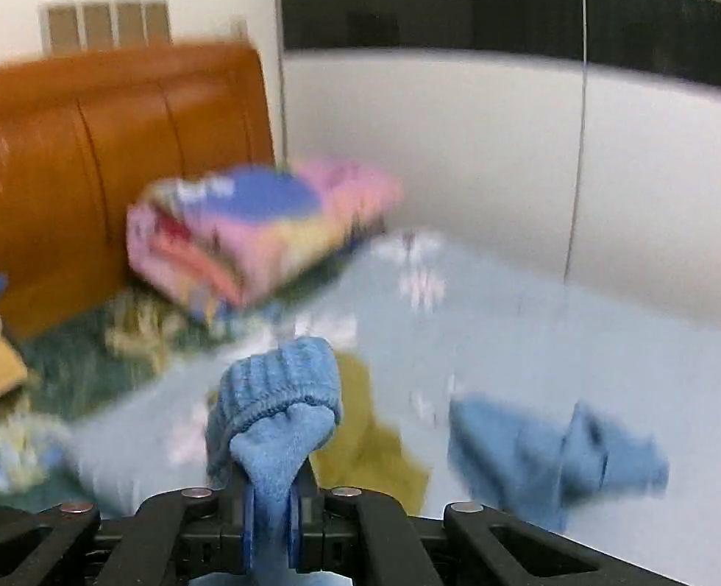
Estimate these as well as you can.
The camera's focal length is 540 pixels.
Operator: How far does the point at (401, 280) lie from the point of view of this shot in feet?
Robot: 4.3 feet.
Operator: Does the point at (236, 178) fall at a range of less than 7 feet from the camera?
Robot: Yes.
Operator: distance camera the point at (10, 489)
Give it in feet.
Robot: 2.2 feet.
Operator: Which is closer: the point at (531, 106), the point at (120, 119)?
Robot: The point at (120, 119).
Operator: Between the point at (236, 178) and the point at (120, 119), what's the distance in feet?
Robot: 1.1 feet.
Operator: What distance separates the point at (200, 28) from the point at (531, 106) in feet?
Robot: 3.5 feet.
